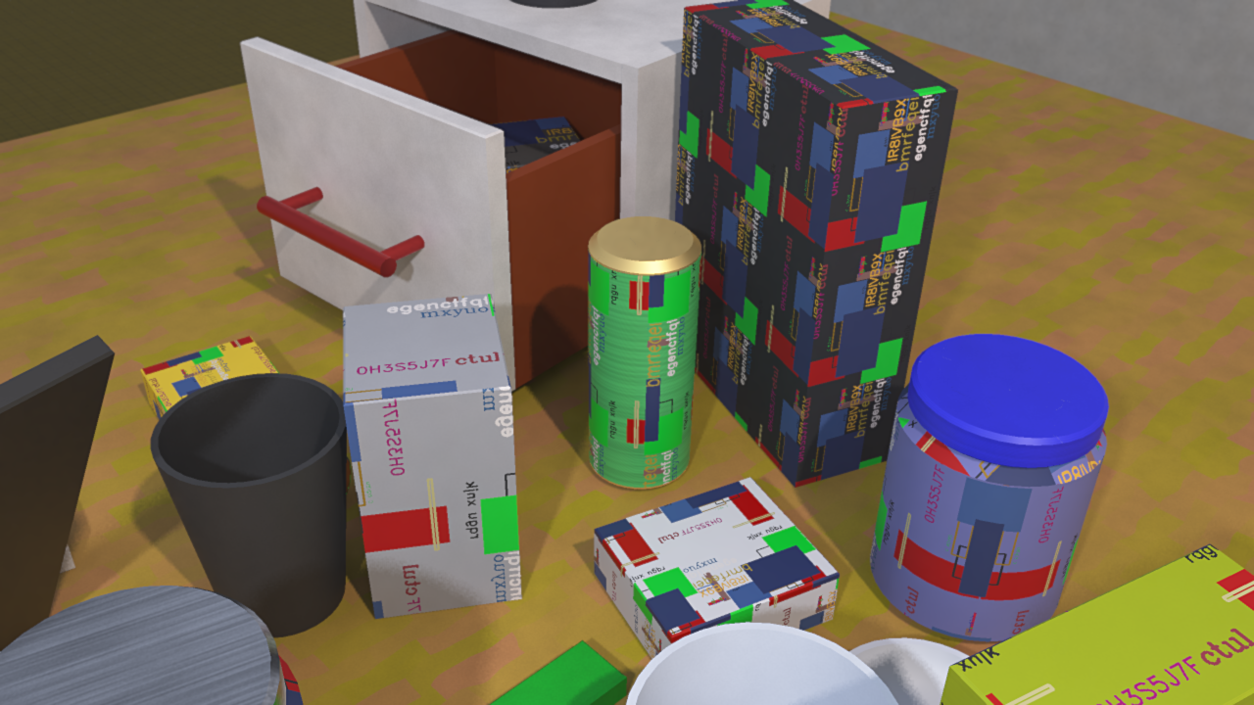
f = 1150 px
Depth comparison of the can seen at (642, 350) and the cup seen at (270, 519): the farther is the can.
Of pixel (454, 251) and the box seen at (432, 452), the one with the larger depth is pixel (454, 251).
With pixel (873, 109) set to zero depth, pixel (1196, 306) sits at 267 mm.
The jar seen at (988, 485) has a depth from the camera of 457 mm.
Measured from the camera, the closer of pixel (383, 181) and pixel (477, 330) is pixel (477, 330).
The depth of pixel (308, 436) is 515 mm.
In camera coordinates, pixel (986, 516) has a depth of 465 mm.
